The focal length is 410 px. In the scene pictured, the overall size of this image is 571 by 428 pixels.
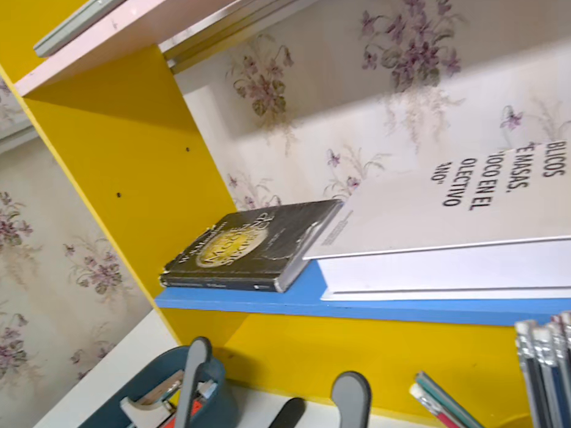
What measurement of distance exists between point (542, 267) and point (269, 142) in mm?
456

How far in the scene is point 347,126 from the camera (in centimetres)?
57.1

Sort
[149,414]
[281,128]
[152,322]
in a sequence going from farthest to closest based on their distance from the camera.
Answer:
[152,322] > [281,128] > [149,414]

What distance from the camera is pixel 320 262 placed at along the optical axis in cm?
36.6

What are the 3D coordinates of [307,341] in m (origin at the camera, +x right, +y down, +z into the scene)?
(0.032, 0.167, 0.554)

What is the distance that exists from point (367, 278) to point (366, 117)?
0.264 m

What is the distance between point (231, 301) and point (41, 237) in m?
0.521

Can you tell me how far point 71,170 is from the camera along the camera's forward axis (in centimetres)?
49.1

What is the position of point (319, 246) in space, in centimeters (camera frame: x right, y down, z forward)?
(3.2, 3.0, 37.6)

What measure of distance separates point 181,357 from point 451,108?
0.465 m

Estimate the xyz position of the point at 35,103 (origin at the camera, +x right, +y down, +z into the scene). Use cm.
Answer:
(-26.6, -10.6, 47.3)

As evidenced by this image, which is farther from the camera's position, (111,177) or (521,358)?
(111,177)

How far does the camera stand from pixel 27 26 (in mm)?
477

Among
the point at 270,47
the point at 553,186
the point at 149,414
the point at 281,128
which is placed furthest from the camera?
the point at 281,128

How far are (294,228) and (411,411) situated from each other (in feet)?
0.764

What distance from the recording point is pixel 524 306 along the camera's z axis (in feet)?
0.896

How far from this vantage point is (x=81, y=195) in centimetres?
50.0

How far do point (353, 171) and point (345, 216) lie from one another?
196 millimetres

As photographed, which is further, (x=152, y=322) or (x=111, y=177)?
(x=152, y=322)

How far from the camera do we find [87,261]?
848 mm

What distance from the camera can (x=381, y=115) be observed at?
537mm

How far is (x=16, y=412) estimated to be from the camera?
0.716 meters

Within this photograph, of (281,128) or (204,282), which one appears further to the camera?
(281,128)
